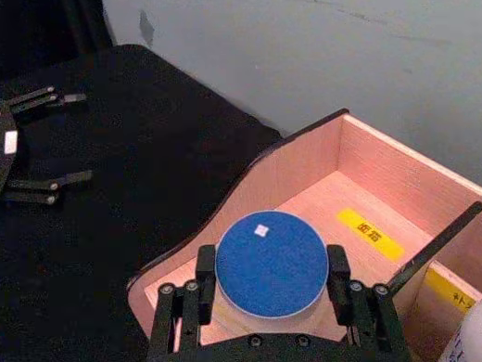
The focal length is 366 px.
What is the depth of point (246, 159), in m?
0.448
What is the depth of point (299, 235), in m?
0.157
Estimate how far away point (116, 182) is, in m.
0.432
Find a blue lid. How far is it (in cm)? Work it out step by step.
Position in the image: (272, 265)
Opposite edges: (215, 264), (327, 264)
Apparent size = 327 - 215 = 112 px
True size ≈ 4.6 cm
Distance = focal length * true size / apparent size = 366 * 4.6 / 112 = 15.0 cm
